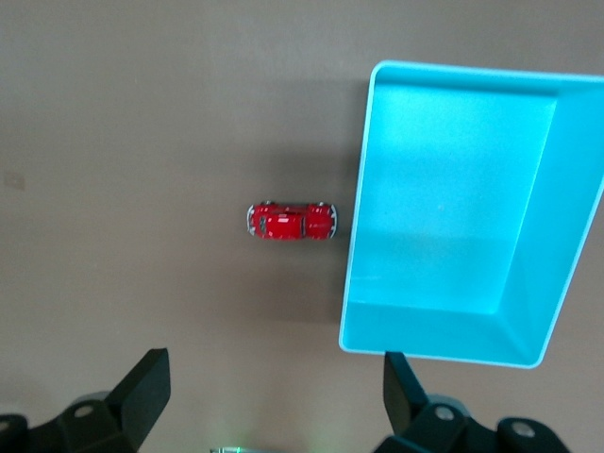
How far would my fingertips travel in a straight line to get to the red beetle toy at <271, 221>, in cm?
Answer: 29.3
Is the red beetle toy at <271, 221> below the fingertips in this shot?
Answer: no
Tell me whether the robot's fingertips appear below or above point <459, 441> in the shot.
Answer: above
